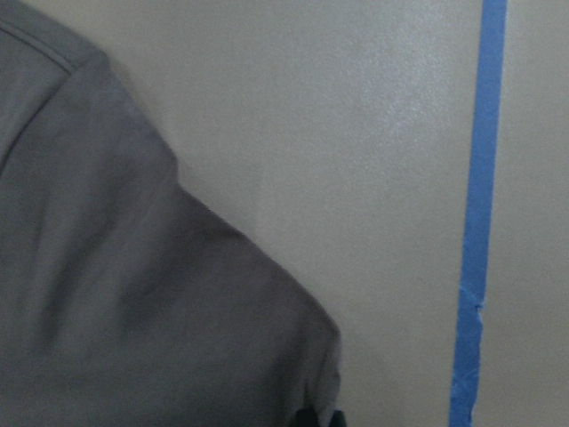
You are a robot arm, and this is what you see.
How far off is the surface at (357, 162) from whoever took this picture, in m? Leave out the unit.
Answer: 0.17
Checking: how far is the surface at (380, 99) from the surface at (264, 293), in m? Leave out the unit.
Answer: 0.10
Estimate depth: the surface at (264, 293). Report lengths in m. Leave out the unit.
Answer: 0.17
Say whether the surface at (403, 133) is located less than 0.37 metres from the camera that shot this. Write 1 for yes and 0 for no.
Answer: 1
